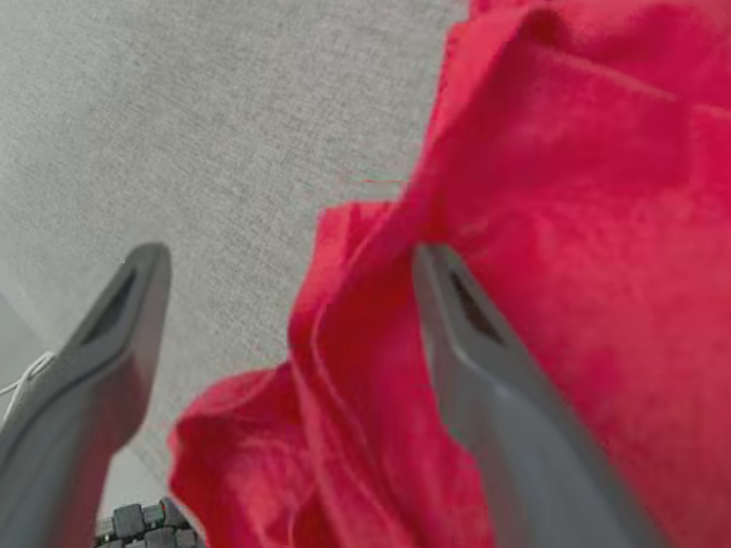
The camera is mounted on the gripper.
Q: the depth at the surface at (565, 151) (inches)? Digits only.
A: 4.6
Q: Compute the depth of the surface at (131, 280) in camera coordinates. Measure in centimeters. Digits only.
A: 9.5
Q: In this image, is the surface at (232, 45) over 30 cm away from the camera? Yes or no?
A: No
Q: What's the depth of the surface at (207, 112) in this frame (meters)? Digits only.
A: 0.225
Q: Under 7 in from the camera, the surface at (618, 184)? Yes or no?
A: Yes
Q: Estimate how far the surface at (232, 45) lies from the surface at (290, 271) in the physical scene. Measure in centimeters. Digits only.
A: 9.8
